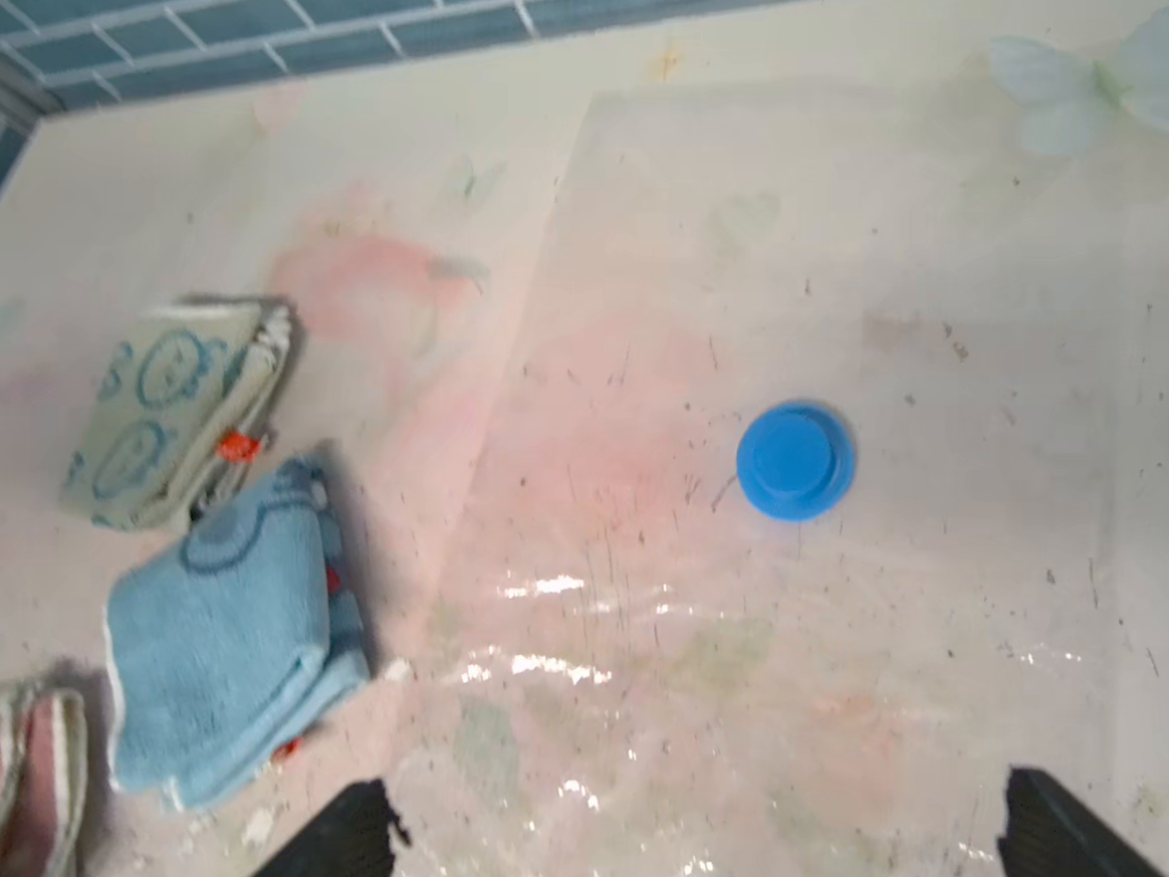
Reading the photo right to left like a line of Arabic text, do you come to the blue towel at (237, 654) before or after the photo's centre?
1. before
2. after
2. after
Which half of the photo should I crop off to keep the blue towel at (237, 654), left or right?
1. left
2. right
2. right
